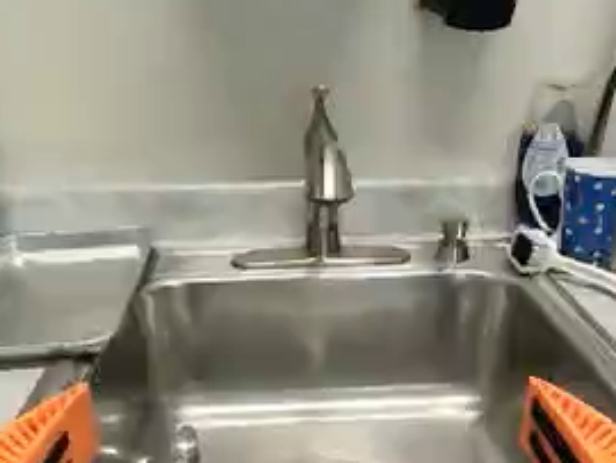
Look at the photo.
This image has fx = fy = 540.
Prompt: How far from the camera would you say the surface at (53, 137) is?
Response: About 0.818 m.

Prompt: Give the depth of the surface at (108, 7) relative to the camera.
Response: Its depth is about 0.760 m.

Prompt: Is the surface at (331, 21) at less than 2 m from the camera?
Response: Yes

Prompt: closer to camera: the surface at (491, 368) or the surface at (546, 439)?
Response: the surface at (546, 439)

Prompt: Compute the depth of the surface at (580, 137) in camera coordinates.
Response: I'd say 0.814 m.

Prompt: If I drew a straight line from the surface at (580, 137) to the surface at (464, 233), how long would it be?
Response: It's about 0.221 m.

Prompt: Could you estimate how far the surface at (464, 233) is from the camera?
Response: The depth is 0.807 m.

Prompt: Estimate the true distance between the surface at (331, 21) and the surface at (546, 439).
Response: Approximately 0.726 m.

